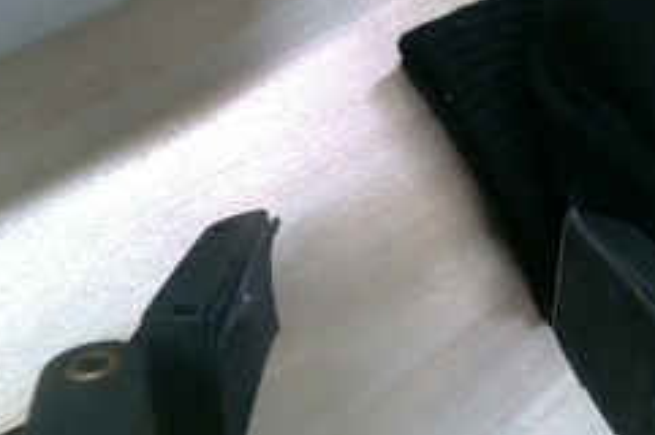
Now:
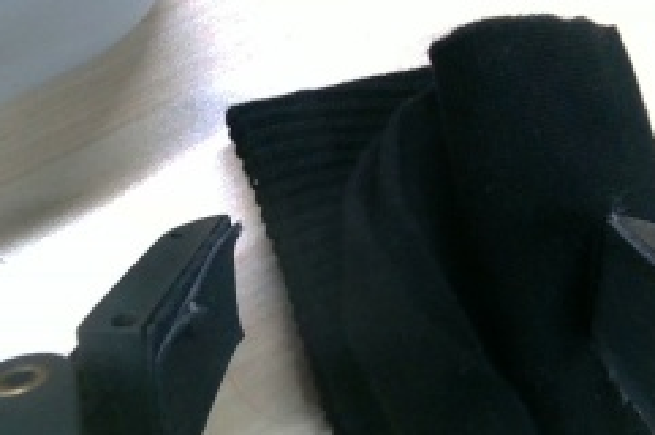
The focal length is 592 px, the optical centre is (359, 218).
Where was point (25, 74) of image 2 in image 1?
out of view
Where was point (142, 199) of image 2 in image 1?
[295, 78]
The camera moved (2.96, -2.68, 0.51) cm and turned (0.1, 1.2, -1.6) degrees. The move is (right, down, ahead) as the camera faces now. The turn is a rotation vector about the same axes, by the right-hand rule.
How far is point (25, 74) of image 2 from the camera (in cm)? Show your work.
In image 1: out of view, so can't triangulate
Depth by eye ≈ 10.8 cm
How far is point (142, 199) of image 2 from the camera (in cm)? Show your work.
In image 1: (295, 78)
Lens distortion: small
Without the rotation = (295, 78) rotated by (-0.1, -1.2, 1.6) degrees = (286, 77)
Shift in x = 286 − 142 = 144 px
Pixels from centre = 286 − 359 = -73 px
Depth = (focal length × move right − pixels from centre × move ahead) ÷ shift = (592 × 2.96 − (-73) × 0.51) ÷ 144 = (1752.32 − (-37.23)) ÷ 144 = 1789.55 ÷ 144 = 12.4 cm
